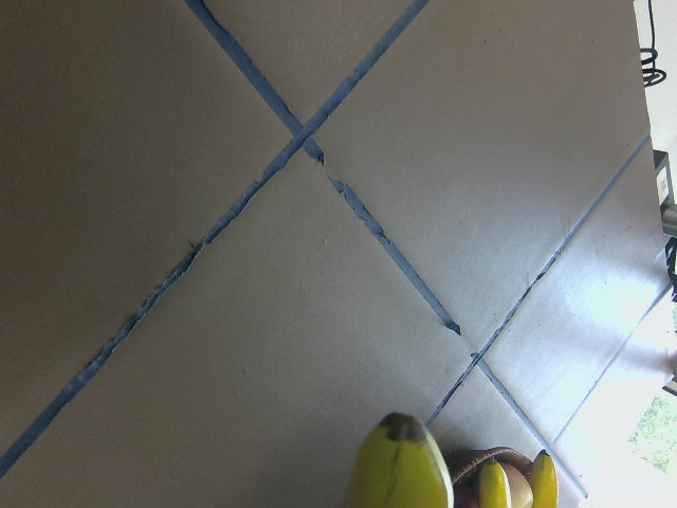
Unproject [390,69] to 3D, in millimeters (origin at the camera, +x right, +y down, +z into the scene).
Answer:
(40, -145, 380)

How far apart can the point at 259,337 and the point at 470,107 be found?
27.6 centimetres

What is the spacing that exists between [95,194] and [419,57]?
0.859ft

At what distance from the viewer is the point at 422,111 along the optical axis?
0.414m

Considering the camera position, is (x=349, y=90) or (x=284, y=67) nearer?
(x=284, y=67)

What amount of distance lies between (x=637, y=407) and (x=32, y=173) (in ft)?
4.157

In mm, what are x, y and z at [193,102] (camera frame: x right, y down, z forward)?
(-89, -94, 301)

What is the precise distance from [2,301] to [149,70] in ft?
0.508

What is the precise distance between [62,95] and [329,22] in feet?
0.577

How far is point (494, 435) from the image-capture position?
28.41 inches

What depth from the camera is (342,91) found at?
0.361m

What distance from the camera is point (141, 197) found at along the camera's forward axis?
11.92 inches

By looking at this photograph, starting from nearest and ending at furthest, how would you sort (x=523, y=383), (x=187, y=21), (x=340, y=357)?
1. (x=187, y=21)
2. (x=340, y=357)
3. (x=523, y=383)

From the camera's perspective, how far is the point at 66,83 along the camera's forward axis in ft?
0.849

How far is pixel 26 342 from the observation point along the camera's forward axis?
0.293m

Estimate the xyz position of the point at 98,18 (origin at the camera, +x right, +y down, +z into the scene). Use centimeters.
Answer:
(-12.6, -12.5, 25.7)

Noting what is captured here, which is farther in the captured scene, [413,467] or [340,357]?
[340,357]

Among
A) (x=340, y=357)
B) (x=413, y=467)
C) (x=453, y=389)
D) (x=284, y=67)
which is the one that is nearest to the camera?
(x=413, y=467)

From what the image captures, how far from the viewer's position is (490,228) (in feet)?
1.743

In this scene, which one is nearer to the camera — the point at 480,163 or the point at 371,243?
the point at 371,243

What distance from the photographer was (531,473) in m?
0.720

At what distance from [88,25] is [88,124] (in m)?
0.050

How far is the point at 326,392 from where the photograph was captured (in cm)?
46.8
